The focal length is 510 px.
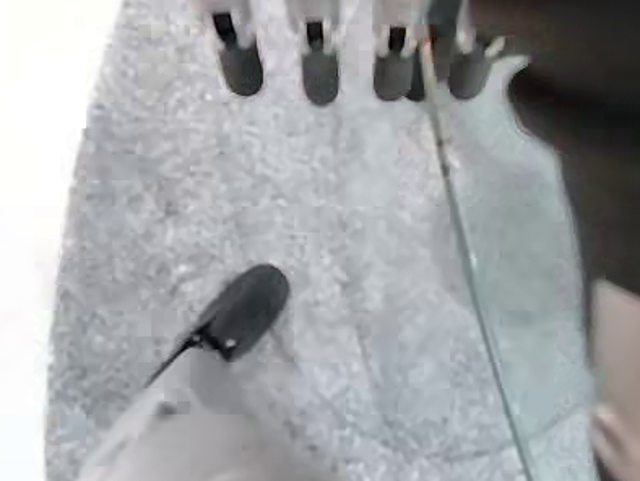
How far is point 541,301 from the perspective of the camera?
25.56 inches

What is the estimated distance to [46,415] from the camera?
0.62 m

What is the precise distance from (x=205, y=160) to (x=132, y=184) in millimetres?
93

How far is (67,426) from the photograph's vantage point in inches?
24.41

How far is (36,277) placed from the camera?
642mm

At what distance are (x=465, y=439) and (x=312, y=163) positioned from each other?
0.39m

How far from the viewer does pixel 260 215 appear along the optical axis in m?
0.65

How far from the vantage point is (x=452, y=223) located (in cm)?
65.4

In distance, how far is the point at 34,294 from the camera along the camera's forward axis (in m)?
0.64

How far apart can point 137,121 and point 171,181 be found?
3.58 inches

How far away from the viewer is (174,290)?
2.105 ft

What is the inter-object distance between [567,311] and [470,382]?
158 millimetres

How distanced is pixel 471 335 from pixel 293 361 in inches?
8.87

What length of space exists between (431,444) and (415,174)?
33.1 centimetres

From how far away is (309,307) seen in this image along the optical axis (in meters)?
0.64

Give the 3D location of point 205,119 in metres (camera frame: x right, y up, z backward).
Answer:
(-0.147, 0.157, -0.668)

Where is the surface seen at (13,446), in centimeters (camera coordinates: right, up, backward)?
(-33.9, -22.8, -61.7)

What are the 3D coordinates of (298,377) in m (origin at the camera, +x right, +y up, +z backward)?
(-0.025, -0.164, -0.628)
